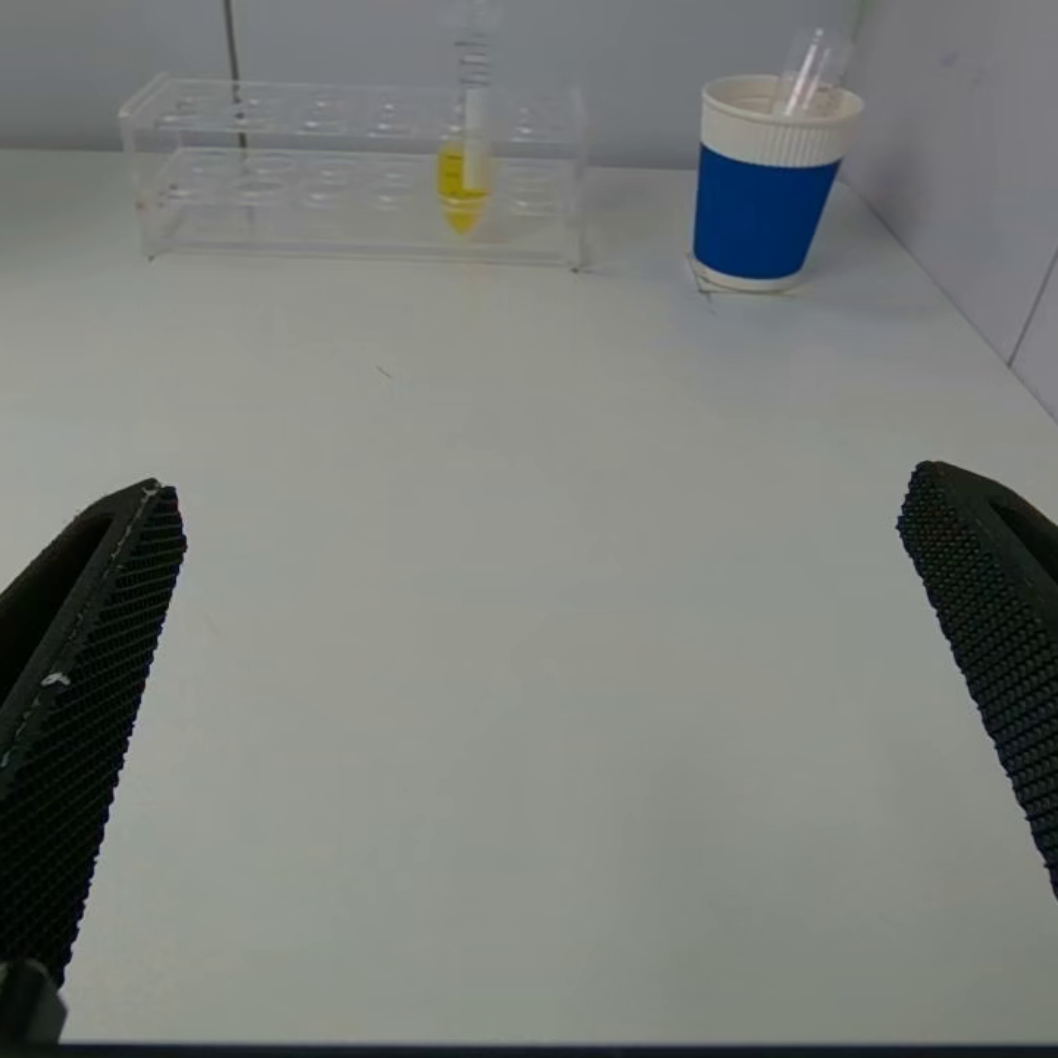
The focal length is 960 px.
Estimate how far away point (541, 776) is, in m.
0.261
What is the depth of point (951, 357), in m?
0.457
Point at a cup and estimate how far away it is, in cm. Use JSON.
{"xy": [772, 152], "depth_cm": 45.0}
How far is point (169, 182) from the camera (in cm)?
52.6
